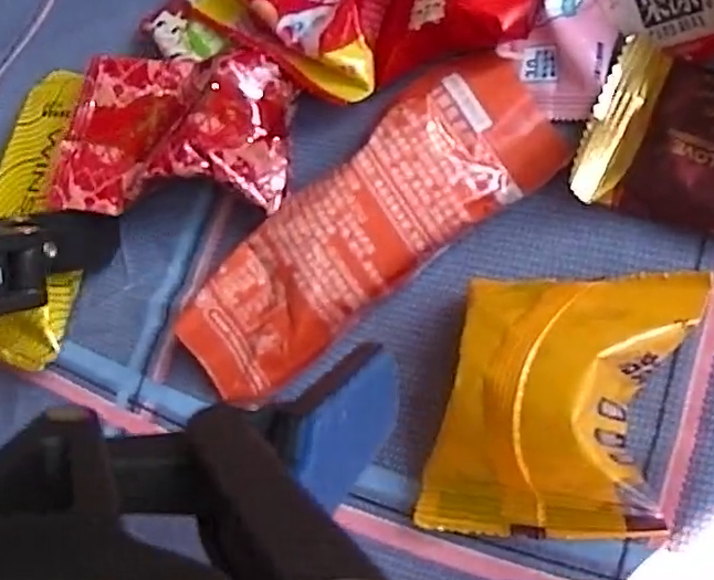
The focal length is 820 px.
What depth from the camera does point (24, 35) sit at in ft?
1.165

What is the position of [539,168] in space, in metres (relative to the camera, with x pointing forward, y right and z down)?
(0.212, 0.048, -0.032)

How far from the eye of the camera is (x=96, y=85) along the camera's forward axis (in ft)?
0.854

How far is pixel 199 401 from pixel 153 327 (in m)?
0.031

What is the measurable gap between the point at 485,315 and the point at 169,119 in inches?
5.00

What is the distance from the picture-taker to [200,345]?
9.14 inches

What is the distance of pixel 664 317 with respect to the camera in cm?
16.5

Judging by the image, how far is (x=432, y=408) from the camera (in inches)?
8.16

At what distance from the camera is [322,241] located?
0.222 m

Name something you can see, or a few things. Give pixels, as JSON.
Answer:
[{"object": "orange packet", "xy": [563, 407]}]

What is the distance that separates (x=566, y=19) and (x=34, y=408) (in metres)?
0.217

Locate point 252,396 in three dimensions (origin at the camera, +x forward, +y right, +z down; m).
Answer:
(0.230, -0.030, 0.030)

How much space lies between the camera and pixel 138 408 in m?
0.253

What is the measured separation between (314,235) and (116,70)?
0.098m

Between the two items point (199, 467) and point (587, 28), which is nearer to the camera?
point (199, 467)

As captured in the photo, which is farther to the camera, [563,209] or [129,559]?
[563,209]

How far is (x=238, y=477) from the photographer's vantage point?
0.275 feet
